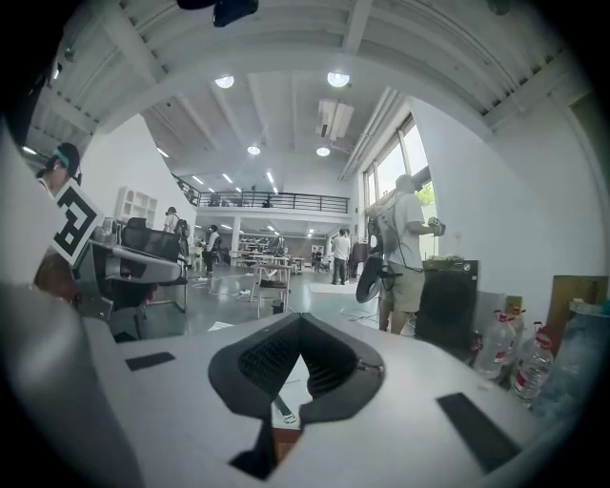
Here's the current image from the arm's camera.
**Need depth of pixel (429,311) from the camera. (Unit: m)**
1.14

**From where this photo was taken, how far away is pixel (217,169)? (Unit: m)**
6.26

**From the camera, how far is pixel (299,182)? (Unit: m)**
6.52

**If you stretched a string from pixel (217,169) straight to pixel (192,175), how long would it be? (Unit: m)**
1.64

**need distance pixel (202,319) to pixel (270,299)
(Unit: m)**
1.17

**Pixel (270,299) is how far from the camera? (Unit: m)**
2.35

